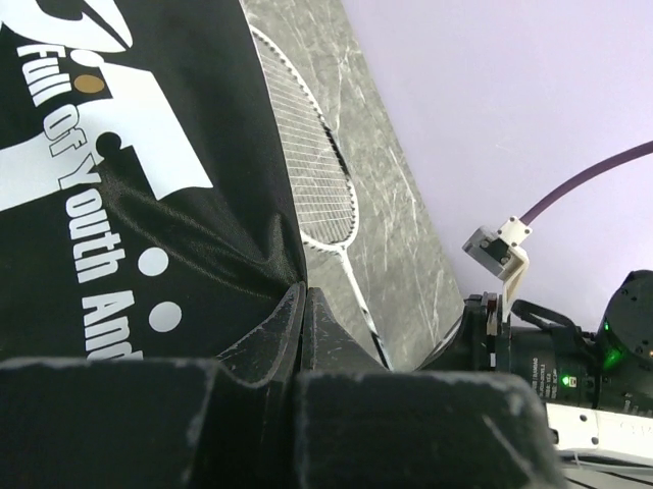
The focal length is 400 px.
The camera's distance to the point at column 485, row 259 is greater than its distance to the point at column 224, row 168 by 112 mm.
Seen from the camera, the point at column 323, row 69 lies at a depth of 584 mm.
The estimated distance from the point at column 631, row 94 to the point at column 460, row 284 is 373 mm.
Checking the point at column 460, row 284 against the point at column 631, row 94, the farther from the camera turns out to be the point at column 460, row 284.
